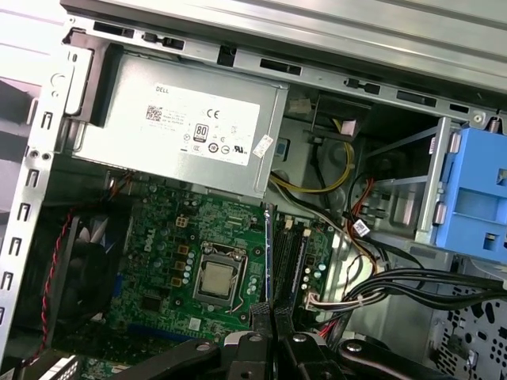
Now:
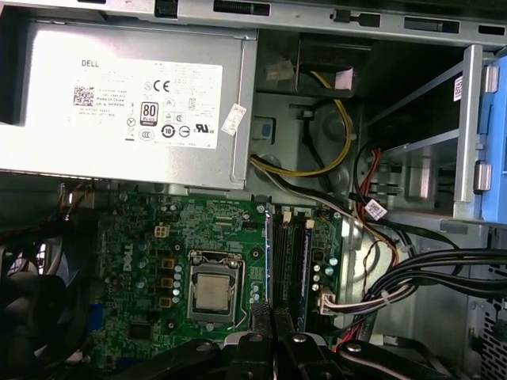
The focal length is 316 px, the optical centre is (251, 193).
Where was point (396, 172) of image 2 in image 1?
[385, 199]
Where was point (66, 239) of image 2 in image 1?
[111, 217]
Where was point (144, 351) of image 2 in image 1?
[152, 321]
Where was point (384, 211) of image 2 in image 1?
[367, 230]
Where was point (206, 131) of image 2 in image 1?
[241, 151]
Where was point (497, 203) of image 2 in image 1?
[446, 234]
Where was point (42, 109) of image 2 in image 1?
[121, 118]
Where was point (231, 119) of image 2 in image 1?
[261, 146]
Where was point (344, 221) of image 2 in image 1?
[336, 234]
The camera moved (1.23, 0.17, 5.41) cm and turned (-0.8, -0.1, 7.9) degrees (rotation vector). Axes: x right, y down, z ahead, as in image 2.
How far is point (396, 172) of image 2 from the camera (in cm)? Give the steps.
Same point in image 1: (385, 199)
Lens distortion: small
With the camera's turn undone = (385, 199) rotated by (0.8, 0.1, -7.9) degrees = (385, 176)
Parallax in x = 385 − 396 = -11 px
Pixels from centre = 385 − 251 = 134 px
Depth = (focal length × move right − pixels from centre × move ahead) ÷ parallax = (316 × 1.23 − 134 × 5.41) ÷ (-11) = (388.68 − 724.94) ÷ (-11) = -336.26 ÷ (-11) = 30.6 cm
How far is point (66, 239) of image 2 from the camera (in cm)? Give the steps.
Same point in image 1: (111, 217)
Lens distortion: small
With the camera's turn undone = (111, 217) rotated by (0.8, 0.1, -7.9) degrees = (116, 231)
Parallax in x = 116 − 66 = 50 px
Pixels from centre = 116 − 251 = -135 px
Depth = (focal length × move right − pixels from centre × move ahead) ÷ parallax = (316 × 1.23 − (-135) × 5.41) ÷ 50 = (388.68 − (-730.35)) ÷ 50 = 1119.03 ÷ 50 = 22.4 cm
